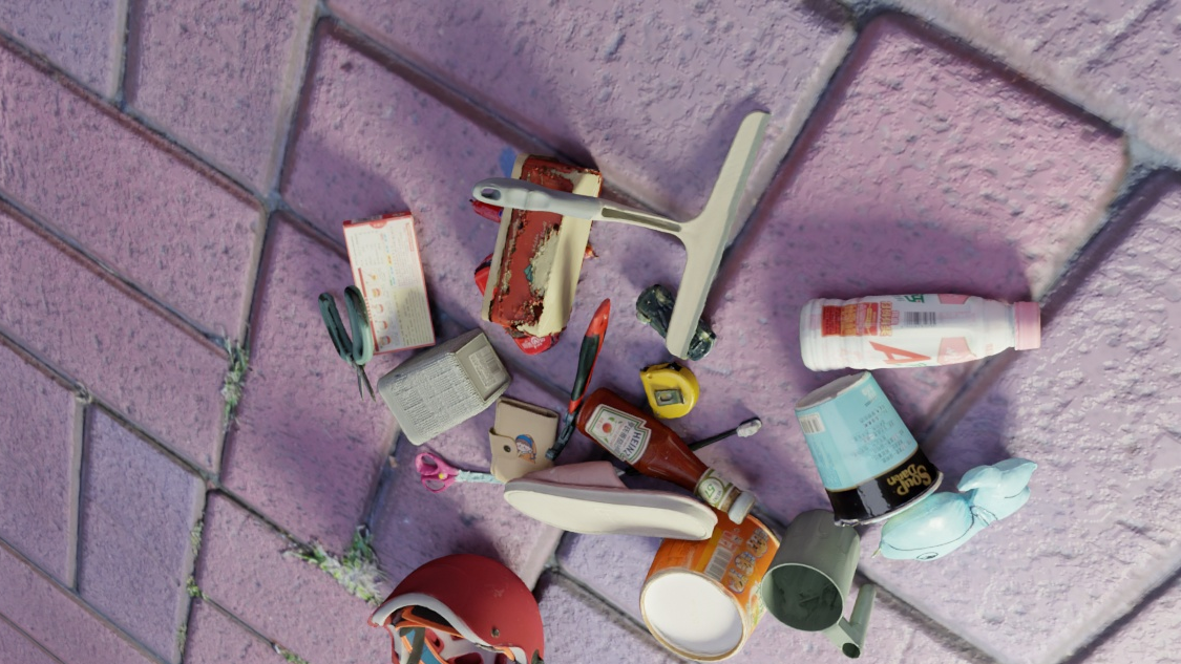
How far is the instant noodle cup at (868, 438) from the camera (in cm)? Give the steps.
Edges: (830, 381), (896, 514)
Real size across the view ~ 14.0 cm
Apparent size = sqrt((896 - 830)**2 + (514 - 381)**2) = 148 px
Focal length ~ 960 px
Depth = focal length * real size / apparent size = 960 * 14.0 / 148 = 90.8 cm
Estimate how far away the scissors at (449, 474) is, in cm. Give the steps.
Edges: (417, 454), (498, 483)
Real size across the view ~ 10.8 cm
Apparent size = sqrt((498 - 417)**2 + (483 - 454)**2) = 86 px
Depth = focal length * real size / apparent size = 960 * 10.8 / 86 = 120.6 cm
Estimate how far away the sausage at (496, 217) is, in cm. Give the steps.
Edges: (471, 204), (598, 254)
Real size across the view ~ 14.2 cm
Apparent size = sqrt((598 - 471)**2 + (254 - 204)**2) = 136 px
Depth = focal length * real size / apparent size = 960 * 14.2 / 136 = 100.2 cm
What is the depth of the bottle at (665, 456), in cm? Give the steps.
Edges: (584, 404), (751, 509)
Real size across the view ~ 20.8 cm
Apparent size = sqrt((751 - 584)**2 + (509 - 404)**2) = 197 px
Depth = focal length * real size / apparent size = 960 * 20.8 / 197 = 101.4 cm
